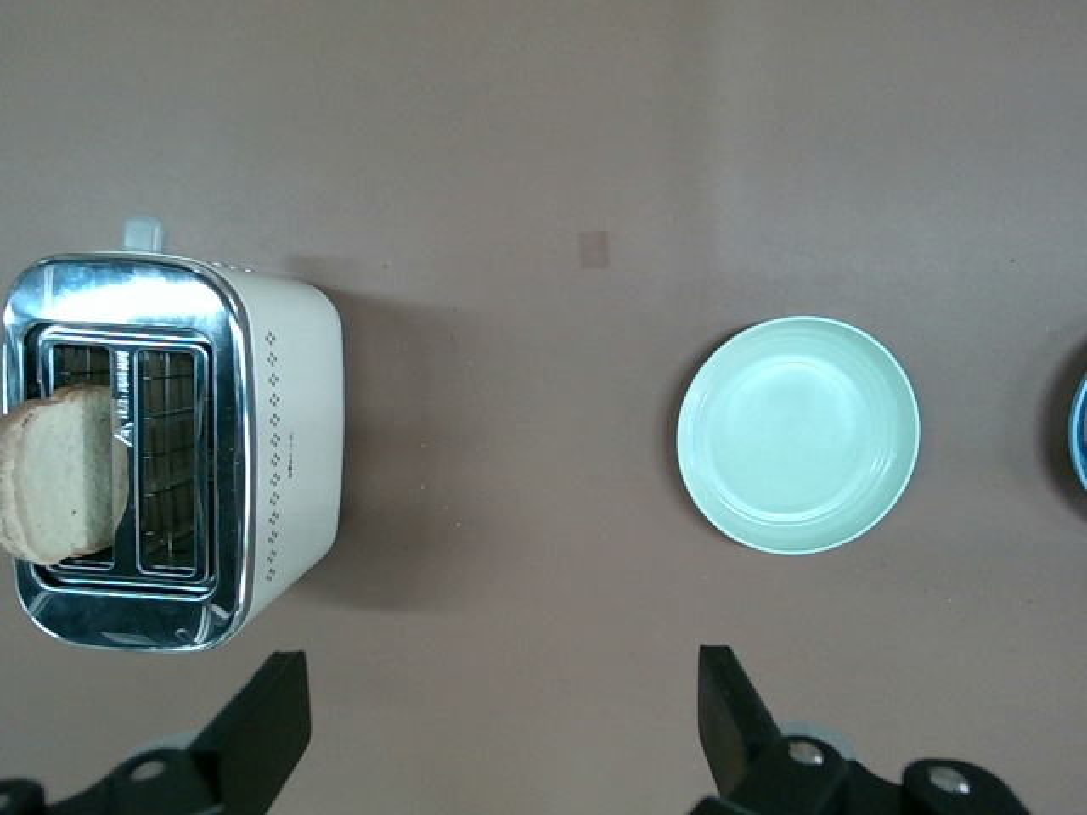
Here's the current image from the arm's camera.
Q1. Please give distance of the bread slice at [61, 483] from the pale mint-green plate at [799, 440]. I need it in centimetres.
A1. 52.6 centimetres

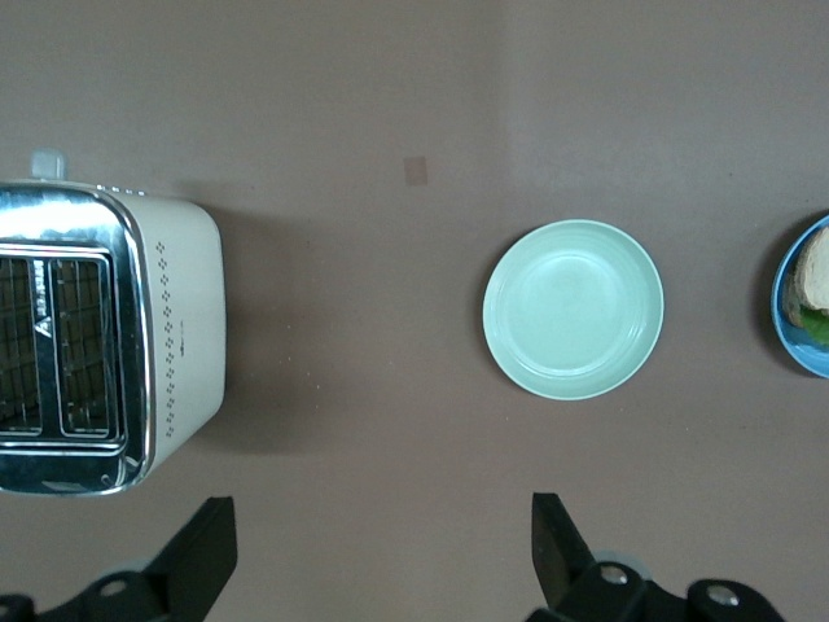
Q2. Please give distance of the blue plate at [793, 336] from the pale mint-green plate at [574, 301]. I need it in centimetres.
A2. 25.6 centimetres

